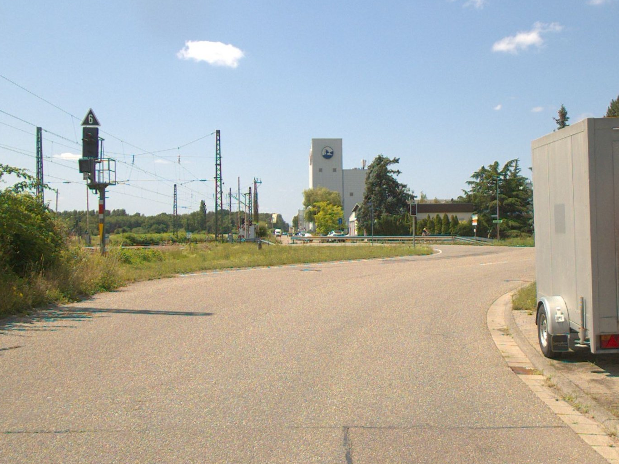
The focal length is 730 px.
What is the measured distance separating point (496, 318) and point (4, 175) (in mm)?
8654

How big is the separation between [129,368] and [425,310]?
6.84 metres

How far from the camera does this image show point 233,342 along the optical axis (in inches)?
386

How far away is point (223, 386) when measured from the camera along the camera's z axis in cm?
726

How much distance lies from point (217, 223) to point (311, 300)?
6008 centimetres

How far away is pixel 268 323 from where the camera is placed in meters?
11.6

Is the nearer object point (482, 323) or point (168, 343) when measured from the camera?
point (168, 343)

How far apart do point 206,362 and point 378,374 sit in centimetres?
206

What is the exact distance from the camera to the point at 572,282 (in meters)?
8.39

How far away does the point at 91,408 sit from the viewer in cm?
630

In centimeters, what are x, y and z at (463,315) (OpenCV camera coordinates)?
(271, 140, 1278)

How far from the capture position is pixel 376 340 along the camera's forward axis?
32.6ft

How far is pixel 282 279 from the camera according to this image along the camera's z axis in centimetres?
2071

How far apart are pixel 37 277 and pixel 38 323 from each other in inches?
128

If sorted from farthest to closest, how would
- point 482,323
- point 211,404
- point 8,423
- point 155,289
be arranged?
point 155,289 > point 482,323 > point 211,404 > point 8,423

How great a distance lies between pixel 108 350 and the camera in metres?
9.23

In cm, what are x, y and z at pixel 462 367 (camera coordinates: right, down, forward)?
(173, 147, 822)

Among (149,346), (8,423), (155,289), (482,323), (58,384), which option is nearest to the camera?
(8,423)

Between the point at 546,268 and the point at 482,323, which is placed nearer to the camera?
the point at 546,268

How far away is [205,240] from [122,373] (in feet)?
208

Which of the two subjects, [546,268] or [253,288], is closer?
[546,268]

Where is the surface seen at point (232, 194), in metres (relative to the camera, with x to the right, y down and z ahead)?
(-7.74, -3.58, 74.23)

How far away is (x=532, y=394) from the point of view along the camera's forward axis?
22.1 ft
